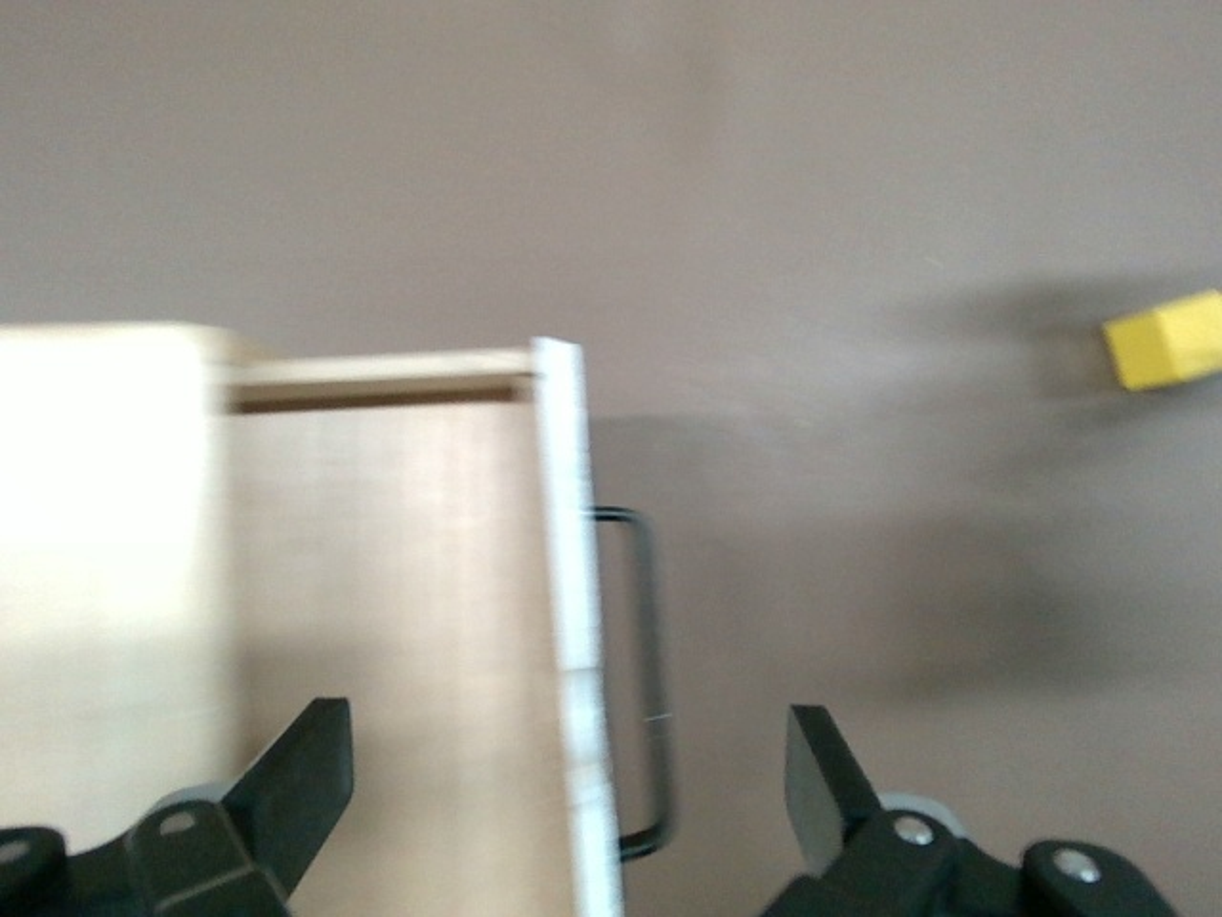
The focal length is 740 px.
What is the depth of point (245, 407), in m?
0.322
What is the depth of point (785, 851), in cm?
49.5
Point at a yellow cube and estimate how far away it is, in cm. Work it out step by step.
Location: (1165, 344)
Edge pixels: (1160, 306), (1182, 381)
Span in pixels = √((1182 - 1160)² + (381 - 306)²) = 78 px
Actual span ≈ 5.4 cm
Depth = focal length × actual span / span in pixels = 740 × 5.4 / 78 = 51.2 cm
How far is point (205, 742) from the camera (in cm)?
27.5
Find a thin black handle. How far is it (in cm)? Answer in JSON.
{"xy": [652, 839], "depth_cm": 48.2}
